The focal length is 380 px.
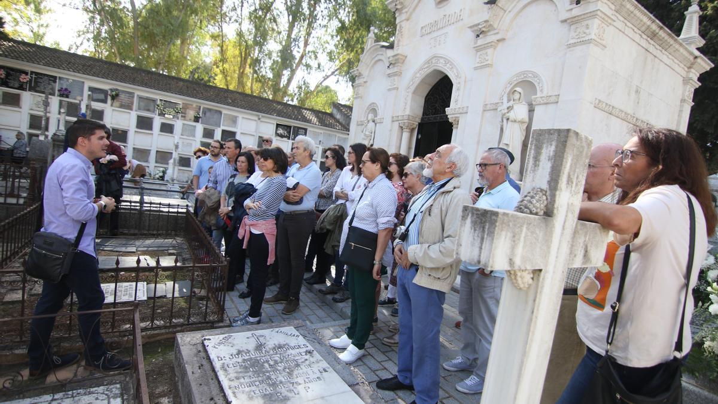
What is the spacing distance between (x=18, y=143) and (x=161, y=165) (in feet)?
14.1

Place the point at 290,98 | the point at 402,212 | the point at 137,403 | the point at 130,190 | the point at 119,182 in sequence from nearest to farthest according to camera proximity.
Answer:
the point at 137,403, the point at 402,212, the point at 119,182, the point at 130,190, the point at 290,98

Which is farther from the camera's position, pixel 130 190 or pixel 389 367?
pixel 130 190

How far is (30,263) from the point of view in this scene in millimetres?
2668

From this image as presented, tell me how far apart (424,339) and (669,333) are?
144 centimetres

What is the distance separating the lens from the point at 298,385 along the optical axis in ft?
8.41

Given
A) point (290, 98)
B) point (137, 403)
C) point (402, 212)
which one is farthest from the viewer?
point (290, 98)

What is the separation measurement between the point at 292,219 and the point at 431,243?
80.9 inches

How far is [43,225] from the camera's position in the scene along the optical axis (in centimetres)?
286

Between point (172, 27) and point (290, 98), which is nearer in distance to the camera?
point (172, 27)

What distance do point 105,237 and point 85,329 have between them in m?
4.61

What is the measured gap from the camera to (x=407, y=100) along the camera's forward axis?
10500 millimetres

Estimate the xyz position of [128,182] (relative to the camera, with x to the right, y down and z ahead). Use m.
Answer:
(-5.63, -0.47, 9.23)

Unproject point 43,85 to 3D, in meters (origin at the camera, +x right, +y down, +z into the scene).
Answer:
(-10.91, -4.04, 13.06)

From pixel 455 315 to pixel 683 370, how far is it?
87.8 inches

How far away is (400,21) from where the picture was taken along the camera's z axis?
35.6ft

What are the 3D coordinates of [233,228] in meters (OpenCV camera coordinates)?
(-1.58, 0.33, 4.76)

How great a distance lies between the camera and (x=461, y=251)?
3.81 ft

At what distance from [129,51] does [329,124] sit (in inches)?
467

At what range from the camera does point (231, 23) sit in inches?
866

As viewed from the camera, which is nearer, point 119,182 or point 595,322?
point 595,322

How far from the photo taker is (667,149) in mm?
1496

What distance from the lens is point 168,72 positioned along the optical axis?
23281mm
